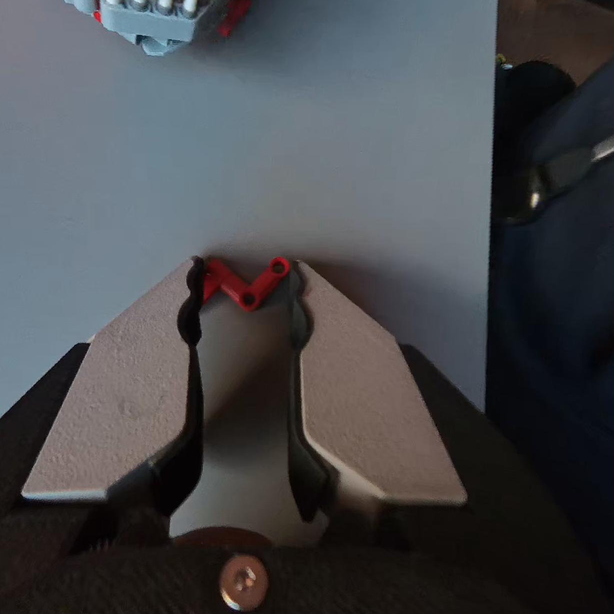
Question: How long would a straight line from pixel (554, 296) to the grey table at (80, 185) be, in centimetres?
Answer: 23.9 cm.

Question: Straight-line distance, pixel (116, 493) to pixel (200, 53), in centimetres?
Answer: 18.2 cm.

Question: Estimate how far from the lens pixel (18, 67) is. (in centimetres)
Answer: 14.6 cm.

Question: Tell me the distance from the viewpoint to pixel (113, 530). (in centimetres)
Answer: 6.2 cm.

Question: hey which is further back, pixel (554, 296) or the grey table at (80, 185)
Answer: Pixel (554, 296).

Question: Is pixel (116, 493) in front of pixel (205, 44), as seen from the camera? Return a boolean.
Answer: True

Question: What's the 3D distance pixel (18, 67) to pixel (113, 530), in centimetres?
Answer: 18.2 cm.

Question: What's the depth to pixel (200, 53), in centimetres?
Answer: 17.1 cm.

